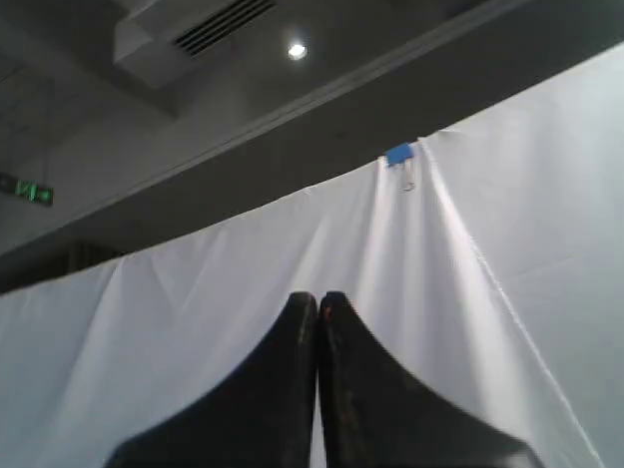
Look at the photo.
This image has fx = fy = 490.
- Please report the distance between the lens and the surface at [149, 294]. (in inches)
= 37.0
- The surface at [611, 145] is how far from the surface at [8, 63] (inches)?
= 105.0
- Give an estimate of the distance between the white curtain @ [490, 296] and the surface at [183, 359]. (in inches)
= 20.1
- Which of the surface at [183, 359] and the surface at [611, 145] is at the greater distance from the camera?
= surface at [183, 359]
